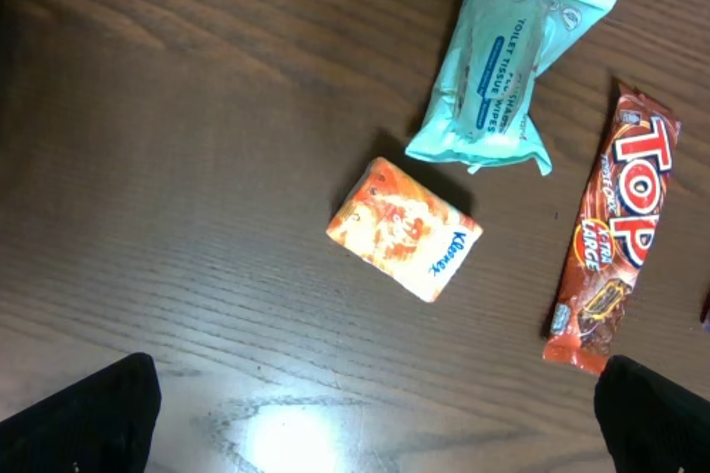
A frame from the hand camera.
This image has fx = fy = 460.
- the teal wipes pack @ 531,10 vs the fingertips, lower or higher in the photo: higher
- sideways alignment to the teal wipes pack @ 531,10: 8.2cm right
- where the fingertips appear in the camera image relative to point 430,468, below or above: above
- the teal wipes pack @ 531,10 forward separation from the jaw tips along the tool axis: 19.2cm
